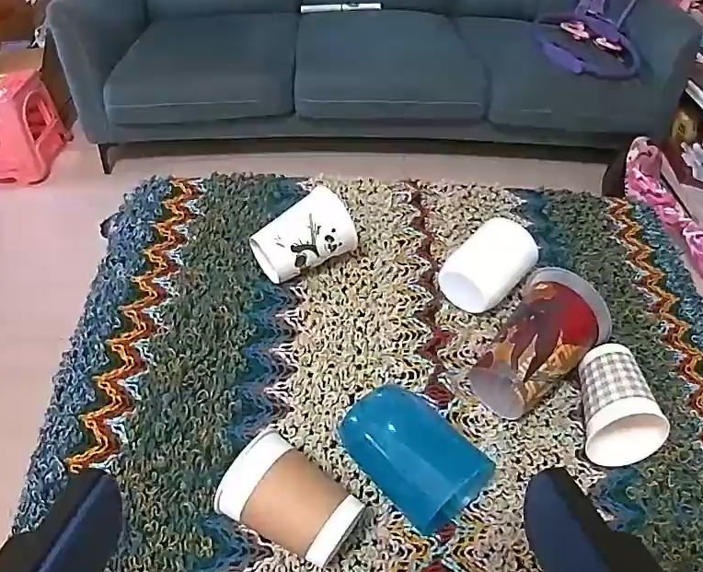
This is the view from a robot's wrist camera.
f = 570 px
What's the depth of point (418,192) in this frame?
A) 65 centimeters
B) 97 centimeters
Answer: A
Give an estimate of the distance between point (528,139) and point (248,555).
A) 158 centimeters
B) 310 centimeters
C) 80 centimeters
D) 607 centimeters
Answer: A
Tell me which of point (78,492) and point (248,555) is more distant from the lens.
A) point (248,555)
B) point (78,492)
Answer: A
What's the depth to point (528,139)?
A) 91 centimeters
B) 166 centimeters
Answer: B
If I'm looking through this camera, how far away is point (613,361)?
A) 42 centimeters
B) 83 centimeters
Answer: A
